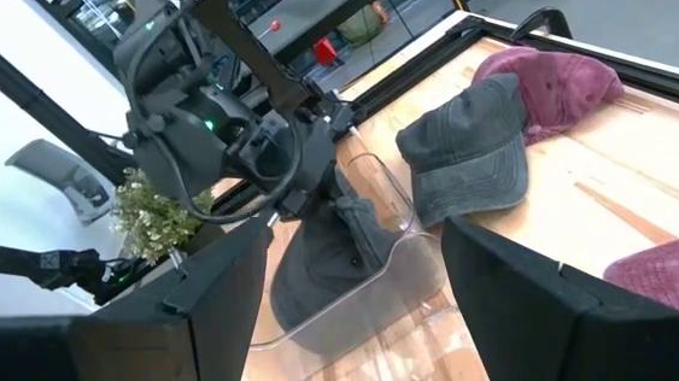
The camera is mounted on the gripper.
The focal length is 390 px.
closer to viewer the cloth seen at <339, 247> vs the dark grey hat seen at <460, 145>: the cloth
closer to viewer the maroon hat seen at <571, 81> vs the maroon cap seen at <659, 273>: the maroon cap
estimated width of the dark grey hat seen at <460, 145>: 0.14m
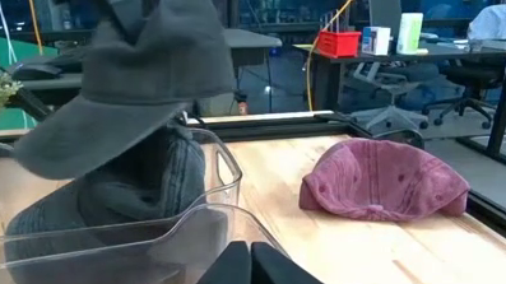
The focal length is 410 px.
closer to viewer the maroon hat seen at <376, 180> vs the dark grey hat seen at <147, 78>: the dark grey hat
